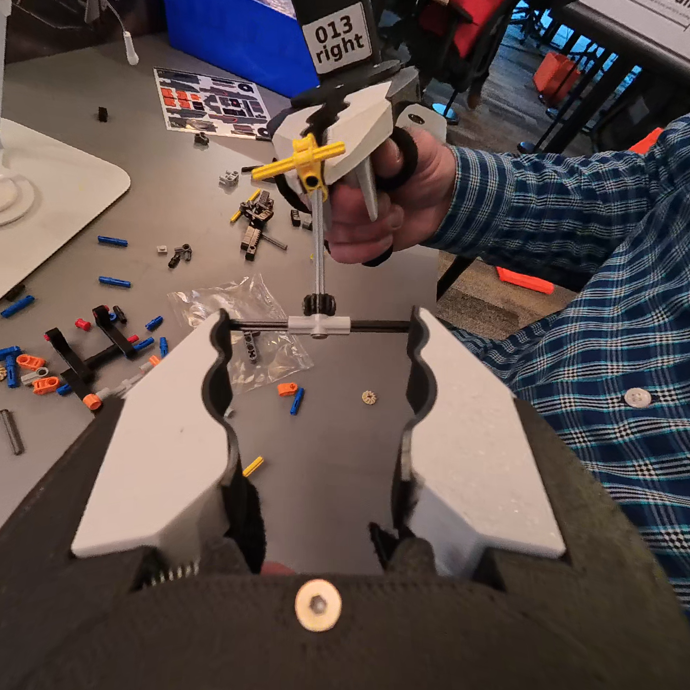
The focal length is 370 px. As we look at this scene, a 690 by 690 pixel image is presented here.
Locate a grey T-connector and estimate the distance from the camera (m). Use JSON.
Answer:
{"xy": [319, 325], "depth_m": 0.143}

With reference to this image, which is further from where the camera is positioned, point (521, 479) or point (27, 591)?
point (521, 479)

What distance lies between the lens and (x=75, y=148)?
1.218 ft

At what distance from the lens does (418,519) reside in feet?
0.23

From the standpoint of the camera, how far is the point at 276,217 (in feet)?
1.39

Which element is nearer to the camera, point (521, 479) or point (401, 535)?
point (521, 479)

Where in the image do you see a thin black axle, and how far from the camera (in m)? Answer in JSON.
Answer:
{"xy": [381, 326], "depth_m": 0.145}

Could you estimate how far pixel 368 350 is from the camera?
0.36 meters

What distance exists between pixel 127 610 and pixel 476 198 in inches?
12.90

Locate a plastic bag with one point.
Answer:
[247, 337]

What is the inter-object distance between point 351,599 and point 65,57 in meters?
0.69

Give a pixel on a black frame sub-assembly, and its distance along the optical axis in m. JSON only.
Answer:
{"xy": [70, 356], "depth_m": 0.251}

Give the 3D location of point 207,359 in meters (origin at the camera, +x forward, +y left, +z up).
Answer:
(0.101, 0.039, -0.004)

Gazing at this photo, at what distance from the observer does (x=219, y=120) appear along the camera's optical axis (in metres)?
0.50

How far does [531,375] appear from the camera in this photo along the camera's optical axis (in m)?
0.27

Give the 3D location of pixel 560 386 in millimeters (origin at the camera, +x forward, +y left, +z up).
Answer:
(235, -131, -26)

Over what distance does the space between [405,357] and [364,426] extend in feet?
0.30

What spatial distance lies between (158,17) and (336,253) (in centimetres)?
59.8

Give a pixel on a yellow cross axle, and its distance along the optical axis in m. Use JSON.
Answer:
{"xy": [278, 166], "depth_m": 0.149}

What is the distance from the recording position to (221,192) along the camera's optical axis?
41.7cm

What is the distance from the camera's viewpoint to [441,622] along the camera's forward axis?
4.8 centimetres

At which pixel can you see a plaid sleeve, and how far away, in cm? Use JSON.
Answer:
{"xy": [595, 218], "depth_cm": 32.4}
